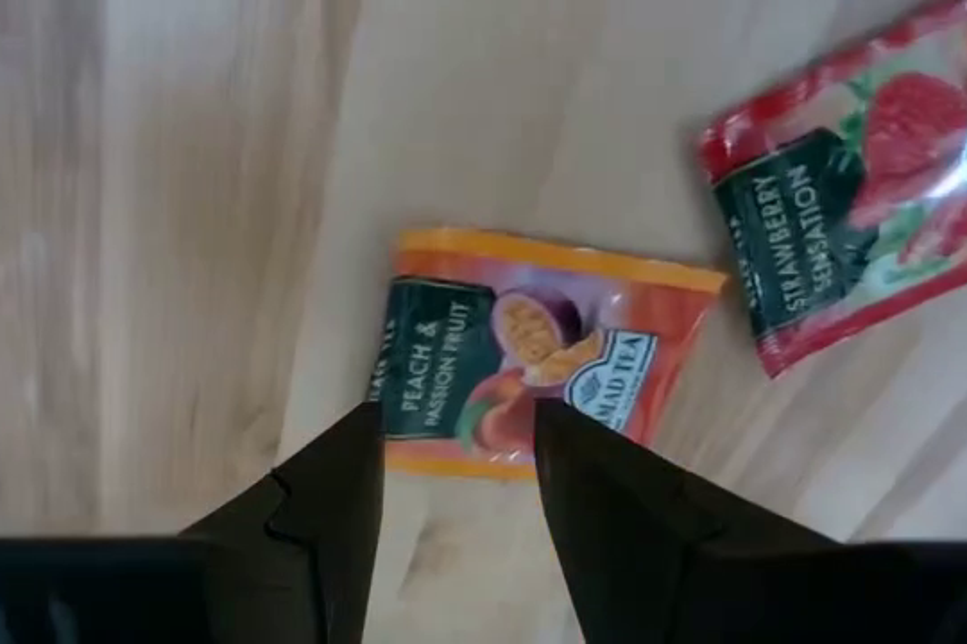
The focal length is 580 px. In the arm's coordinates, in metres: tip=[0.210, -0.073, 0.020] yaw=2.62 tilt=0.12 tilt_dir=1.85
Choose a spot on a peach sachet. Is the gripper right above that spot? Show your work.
Peach sachet: at (539, 351)
Where the gripper would land: (440, 349)
Offset right in the image ≈ 0.025 m
Offset up in the image ≈ -0.002 m
Image right, in the arm's axes = (cos(yaw), sin(yaw)) = (cos(2.62), sin(2.62)) = (-0.867, 0.498)
Image up, in the arm's axes = (-sin(yaw), cos(yaw)) = (-0.498, -0.867)
Move = offset right · image right + offset up · image up = 0.025 · (-0.867, 0.498) + (-0.002) · (-0.498, -0.867) = (-0.021, 0.014) m
Goal = tip + move = (0.210, -0.073) + (-0.021, 0.014) = (0.189, -0.059) m
Distance to move = √((-0.021)² + 0.014²) = 0.025 m
Lined up (within 0.02 m)? 0.025 ≥ 0.02, so no
